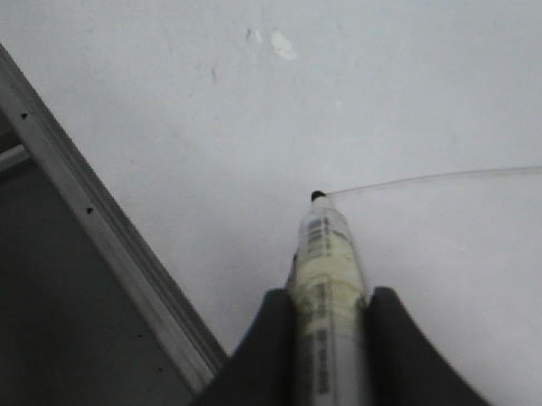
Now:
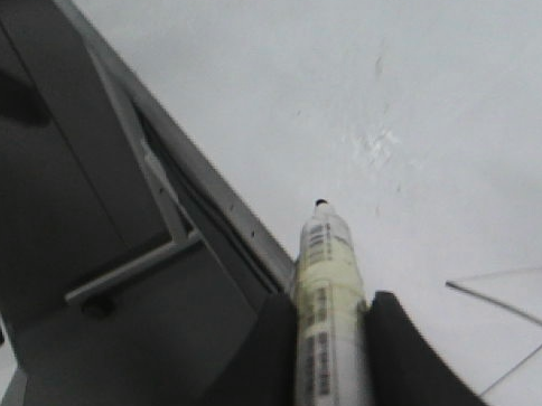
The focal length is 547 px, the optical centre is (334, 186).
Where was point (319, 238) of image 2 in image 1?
moved
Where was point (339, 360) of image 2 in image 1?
moved
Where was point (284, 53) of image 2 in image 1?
out of view
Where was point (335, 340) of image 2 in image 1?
moved
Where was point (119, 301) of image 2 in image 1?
out of view
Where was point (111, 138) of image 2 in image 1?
out of view
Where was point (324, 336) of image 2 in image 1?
moved
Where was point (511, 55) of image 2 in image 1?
out of view
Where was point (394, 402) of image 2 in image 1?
on the gripper
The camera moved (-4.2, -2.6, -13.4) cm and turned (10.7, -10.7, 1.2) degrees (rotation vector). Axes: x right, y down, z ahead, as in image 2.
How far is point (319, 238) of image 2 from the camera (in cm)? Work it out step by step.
Match in image 1: it moved, so can't triangulate
Estimated depth ≈ 12.7 cm
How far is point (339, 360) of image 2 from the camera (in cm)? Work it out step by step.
Match in image 1: it moved, so can't triangulate
Estimated depth ≈ 9.1 cm
